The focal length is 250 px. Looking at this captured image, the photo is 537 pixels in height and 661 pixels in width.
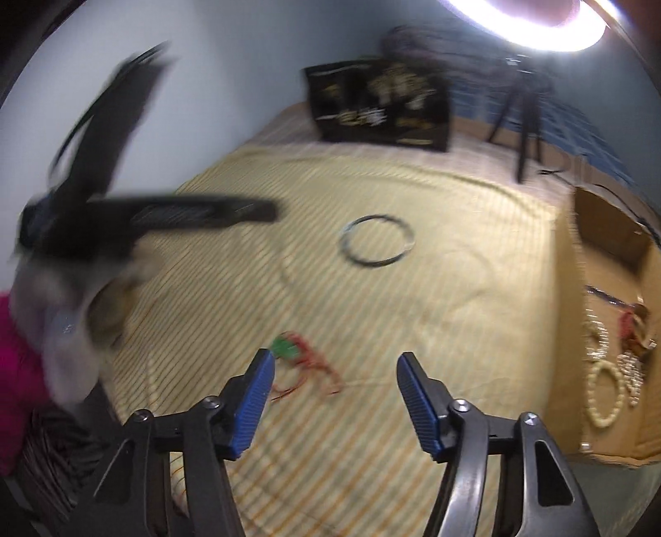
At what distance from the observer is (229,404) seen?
0.241ft

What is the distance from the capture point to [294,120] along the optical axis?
1.667 feet

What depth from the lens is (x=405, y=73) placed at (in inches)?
10.27

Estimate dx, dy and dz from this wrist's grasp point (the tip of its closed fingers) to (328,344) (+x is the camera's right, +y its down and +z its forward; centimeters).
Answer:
(-0.4, 1.0, 7.4)

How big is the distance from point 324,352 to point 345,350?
17 mm

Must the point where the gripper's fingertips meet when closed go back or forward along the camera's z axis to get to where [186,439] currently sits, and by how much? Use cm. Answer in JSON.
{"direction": "back", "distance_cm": 7.5}

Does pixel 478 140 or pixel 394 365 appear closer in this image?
pixel 394 365

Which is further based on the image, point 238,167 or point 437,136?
point 238,167

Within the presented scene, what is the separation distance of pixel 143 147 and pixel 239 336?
1.304ft

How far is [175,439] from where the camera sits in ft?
0.189

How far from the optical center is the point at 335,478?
0.469ft

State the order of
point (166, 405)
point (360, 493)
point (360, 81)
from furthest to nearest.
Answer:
point (360, 81) → point (166, 405) → point (360, 493)

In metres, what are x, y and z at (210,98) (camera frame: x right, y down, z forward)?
(-0.251, -0.388, 0.367)

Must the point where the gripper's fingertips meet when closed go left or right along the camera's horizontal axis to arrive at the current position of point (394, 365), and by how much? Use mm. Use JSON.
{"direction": "right", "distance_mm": 45}

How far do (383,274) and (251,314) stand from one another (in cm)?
13.0

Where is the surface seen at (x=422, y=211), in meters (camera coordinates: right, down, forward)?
(0.101, -0.085, 0.264)

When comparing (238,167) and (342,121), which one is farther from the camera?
(238,167)

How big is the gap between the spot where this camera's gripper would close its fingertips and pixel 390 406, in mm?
73

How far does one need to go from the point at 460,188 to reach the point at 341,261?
0.602 ft

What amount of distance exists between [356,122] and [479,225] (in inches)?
10.44

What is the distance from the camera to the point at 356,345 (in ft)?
0.650

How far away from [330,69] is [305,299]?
0.366 m

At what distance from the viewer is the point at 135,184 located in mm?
328

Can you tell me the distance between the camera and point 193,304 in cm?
25.6

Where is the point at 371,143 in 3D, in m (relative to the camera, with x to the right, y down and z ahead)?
(0.065, -0.241, 0.376)

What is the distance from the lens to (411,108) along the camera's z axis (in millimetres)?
302

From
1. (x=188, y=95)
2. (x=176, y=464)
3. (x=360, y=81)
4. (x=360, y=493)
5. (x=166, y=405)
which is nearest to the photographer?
(x=360, y=493)
